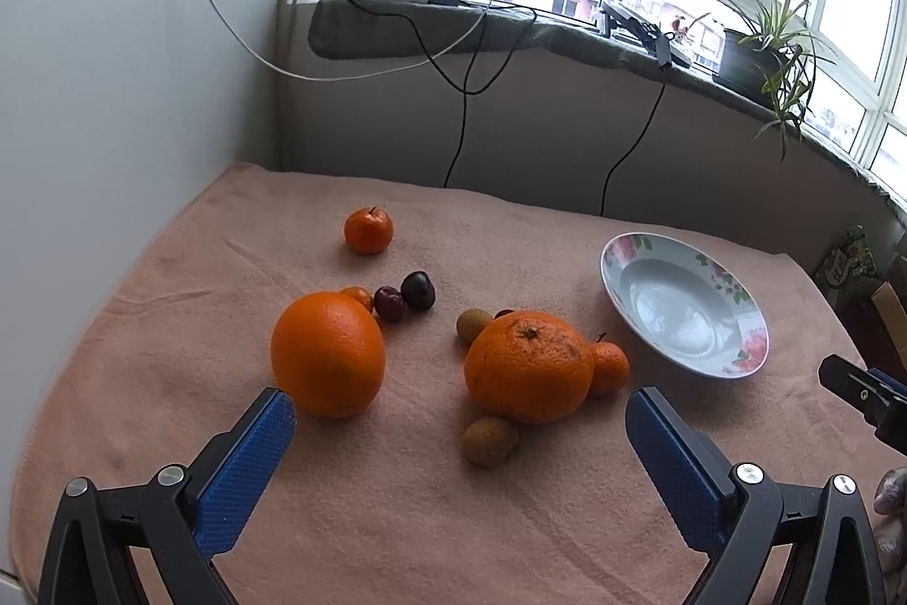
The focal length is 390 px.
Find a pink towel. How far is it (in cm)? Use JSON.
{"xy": [405, 523], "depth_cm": 16.6}
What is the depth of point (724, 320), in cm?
31.2
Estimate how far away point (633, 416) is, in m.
0.101
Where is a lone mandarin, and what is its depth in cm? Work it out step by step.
Location: (367, 231)
Edges: (343, 231), (394, 231)
Size in the image = 394 - 343 = 51 px
Real size ≈ 4.2 cm
Distance = focal length × real size / size in the image = 390 × 4.2 / 51 = 32.1 cm
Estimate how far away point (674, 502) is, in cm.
7.2
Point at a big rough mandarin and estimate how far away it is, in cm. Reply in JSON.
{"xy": [528, 366], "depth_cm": 19.4}
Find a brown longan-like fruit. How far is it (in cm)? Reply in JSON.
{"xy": [490, 441], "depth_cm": 19.1}
